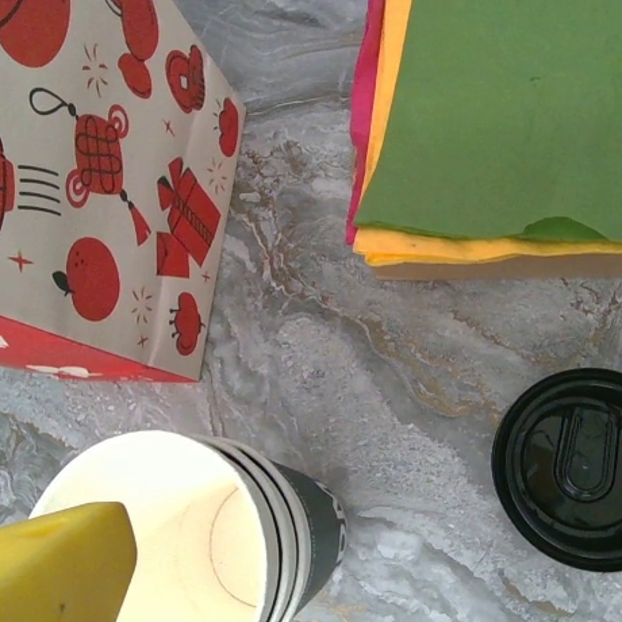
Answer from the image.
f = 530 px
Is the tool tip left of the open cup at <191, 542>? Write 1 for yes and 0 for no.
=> 0
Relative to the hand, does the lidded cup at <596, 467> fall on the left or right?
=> right
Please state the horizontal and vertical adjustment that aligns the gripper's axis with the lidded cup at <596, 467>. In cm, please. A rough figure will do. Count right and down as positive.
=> (10, 10)
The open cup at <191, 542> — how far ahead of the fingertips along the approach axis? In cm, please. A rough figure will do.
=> 11
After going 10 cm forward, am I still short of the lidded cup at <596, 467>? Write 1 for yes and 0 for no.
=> 1
